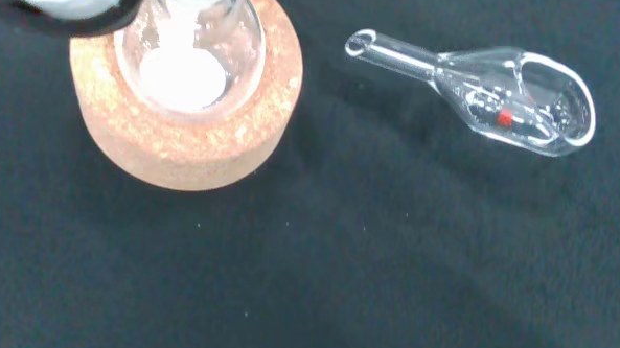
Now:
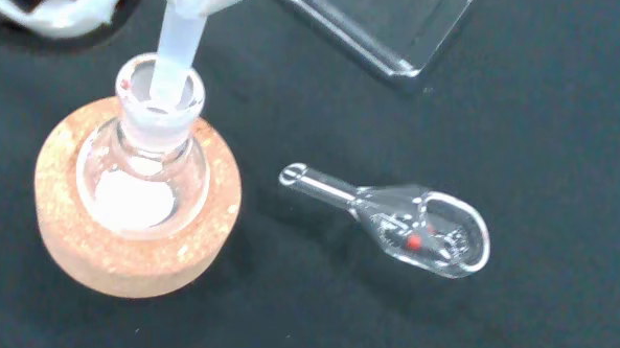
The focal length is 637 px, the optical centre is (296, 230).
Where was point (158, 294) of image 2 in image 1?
[217, 186]
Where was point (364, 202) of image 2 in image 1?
[446, 71]
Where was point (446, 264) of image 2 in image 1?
[545, 141]
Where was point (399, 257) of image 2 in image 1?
[489, 135]
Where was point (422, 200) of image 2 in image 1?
[516, 63]
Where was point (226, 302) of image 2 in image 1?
[292, 193]
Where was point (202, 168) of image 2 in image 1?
[256, 36]
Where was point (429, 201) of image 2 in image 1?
[524, 64]
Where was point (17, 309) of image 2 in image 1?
[67, 206]
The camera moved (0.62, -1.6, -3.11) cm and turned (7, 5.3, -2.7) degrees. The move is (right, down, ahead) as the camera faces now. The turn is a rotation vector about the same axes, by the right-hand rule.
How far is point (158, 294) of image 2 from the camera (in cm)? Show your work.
In image 1: (217, 186)
Lens distortion: small
Corrected for the turn = (217, 186) rotated by (-7, -5.3, 2.7) degrees = (157, 259)
Shift in y = 259 - 294 = -35 px
Pixels from centre = 259 - 230 = 29 px
Depth = (focal length * move down - pixels from centre * move ahead) / shift = (637 * (-1.6) - 29 * (-3.11)) / (-35) = (-1019.2 - (-90.19)) / (-35) = -929.01 / (-35) = 26.5 cm
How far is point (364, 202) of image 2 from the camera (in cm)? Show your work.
In image 1: (446, 71)
Lens distortion: small
Corrected for the turn = (446, 71) rotated by (-7, -5.3, 2.7) degrees = (388, 159)
Shift in y = 159 - 202 = -43 px
Pixels from centre = 159 - 230 = -71 px
Depth = (focal length * move down - pixels from centre * move ahead) / shift = (637 * (-1.6) - (-71) * (-3.11)) / (-43) = (-1019.2 - 220.81) / (-43) = -1240.01 / (-43) = 28.8 cm
